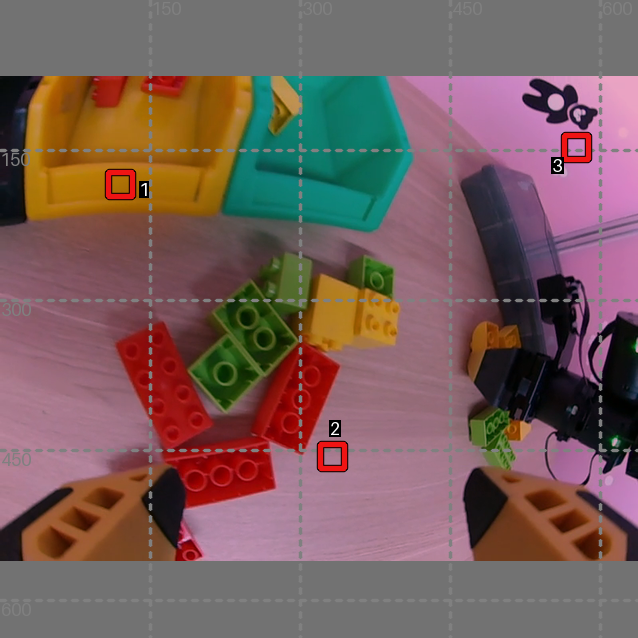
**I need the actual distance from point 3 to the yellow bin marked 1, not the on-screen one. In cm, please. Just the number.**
65

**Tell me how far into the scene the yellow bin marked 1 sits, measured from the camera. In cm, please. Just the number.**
14

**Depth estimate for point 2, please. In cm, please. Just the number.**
23

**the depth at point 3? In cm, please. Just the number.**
38

